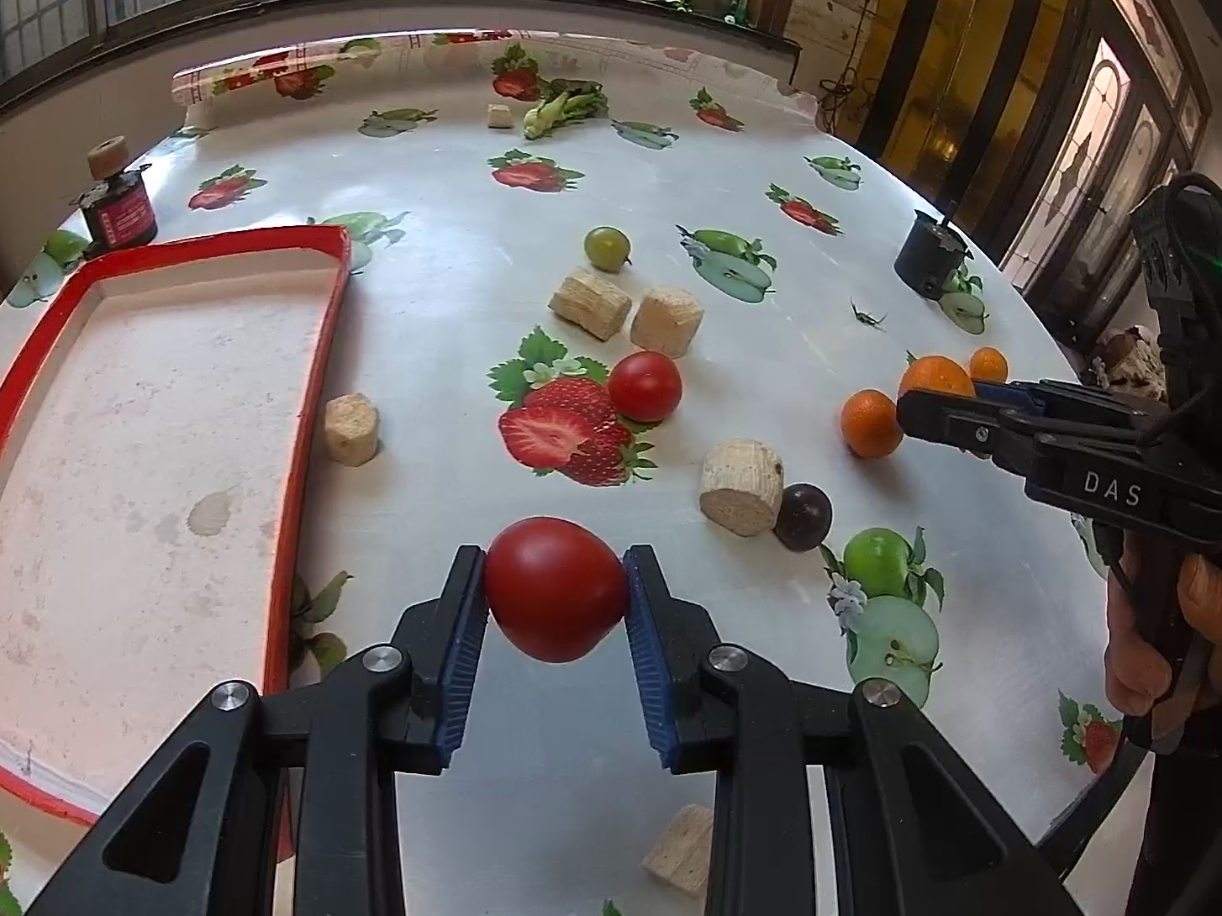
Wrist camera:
- Would the red tomato go between two walls 7 cm apart?
1) No
2) Yes
- 2
- Measure the green fruit located at (606, 247) to the red-rimmed tray located at (304, 411), straight line.
1) 9.3 cm
2) 19.5 cm
3) 4.5 cm
- 2
- Which is the closer of the two, the red-rimmed tray or the green fruit located at (606, 247)?
1) the green fruit
2) the red-rimmed tray
- 2
- Please report the distance between the lens and the dark fruit located at (803, 518).
1) 18.8 cm
2) 29.3 cm
- 1
